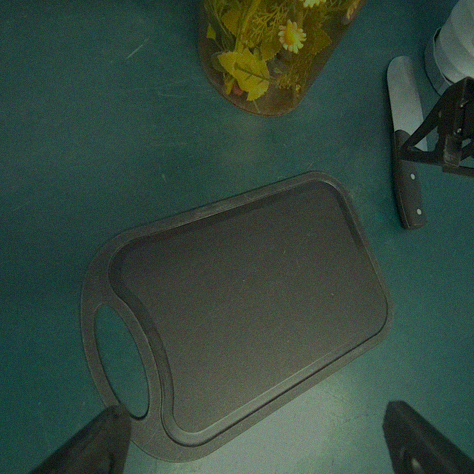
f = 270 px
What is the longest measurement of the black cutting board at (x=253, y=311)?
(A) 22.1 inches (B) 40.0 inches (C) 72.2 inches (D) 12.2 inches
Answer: (D) 12.2 inches
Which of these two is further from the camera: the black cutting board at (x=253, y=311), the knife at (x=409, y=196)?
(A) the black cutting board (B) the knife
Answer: (B) the knife
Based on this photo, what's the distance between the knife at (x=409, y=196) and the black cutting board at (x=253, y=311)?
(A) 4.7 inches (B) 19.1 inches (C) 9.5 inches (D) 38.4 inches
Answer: (C) 9.5 inches
